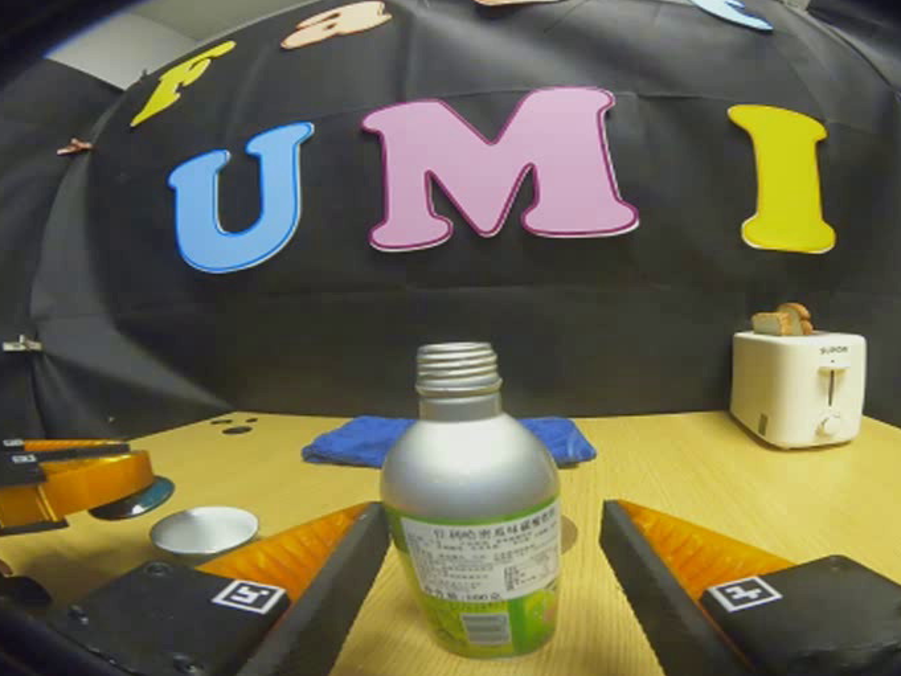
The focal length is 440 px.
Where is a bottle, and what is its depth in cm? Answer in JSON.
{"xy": [470, 486], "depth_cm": 14.1}
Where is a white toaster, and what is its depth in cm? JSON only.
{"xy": [799, 373], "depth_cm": 38.4}
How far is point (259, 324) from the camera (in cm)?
66.4
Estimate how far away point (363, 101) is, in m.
0.502
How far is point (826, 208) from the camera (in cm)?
44.5
